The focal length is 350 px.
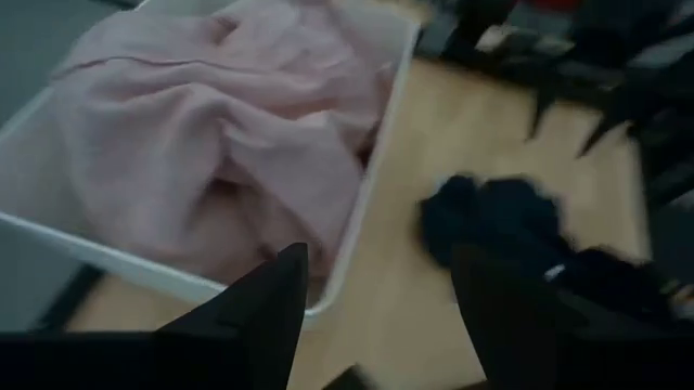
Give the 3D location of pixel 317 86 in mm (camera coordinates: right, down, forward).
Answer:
(-31, -108, 337)

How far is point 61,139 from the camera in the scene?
33.0 cm

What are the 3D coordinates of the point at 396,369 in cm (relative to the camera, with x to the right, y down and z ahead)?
(5.7, 20.9, 42.4)

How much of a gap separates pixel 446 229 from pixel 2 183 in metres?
0.467

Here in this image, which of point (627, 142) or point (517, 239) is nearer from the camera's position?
point (517, 239)

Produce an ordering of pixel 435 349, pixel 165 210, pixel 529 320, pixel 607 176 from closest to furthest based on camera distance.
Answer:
pixel 529 320 < pixel 165 210 < pixel 435 349 < pixel 607 176

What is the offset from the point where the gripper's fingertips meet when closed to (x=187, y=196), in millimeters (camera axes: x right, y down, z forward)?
(-147, -20, 184)

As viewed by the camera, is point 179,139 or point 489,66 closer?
point 179,139

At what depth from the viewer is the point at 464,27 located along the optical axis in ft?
2.397

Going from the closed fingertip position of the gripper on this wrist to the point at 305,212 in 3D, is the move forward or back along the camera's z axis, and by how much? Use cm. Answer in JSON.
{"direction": "forward", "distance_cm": 21.1}

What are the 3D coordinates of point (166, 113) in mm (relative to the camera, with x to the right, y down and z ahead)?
(-155, -72, 295)

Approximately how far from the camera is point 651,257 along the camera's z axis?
1.776ft

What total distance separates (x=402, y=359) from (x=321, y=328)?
107mm

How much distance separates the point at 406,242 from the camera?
0.510 metres

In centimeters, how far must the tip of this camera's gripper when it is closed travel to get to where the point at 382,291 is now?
37.8

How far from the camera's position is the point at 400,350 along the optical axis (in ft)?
1.431

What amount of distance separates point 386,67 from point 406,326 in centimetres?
33.1

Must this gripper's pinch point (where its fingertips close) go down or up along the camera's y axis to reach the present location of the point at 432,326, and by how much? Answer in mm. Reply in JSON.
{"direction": "down", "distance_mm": 148}

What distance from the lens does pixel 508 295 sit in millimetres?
75

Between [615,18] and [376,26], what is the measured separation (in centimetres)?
24.0

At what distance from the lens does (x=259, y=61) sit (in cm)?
33.9

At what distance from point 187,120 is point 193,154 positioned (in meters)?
0.028

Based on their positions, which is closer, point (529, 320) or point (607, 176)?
point (529, 320)

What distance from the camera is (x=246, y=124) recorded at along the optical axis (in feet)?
0.980

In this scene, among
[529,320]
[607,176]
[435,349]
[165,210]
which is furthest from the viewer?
[607,176]

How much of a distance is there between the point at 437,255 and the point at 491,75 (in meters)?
0.434

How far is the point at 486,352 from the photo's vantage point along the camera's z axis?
86 mm
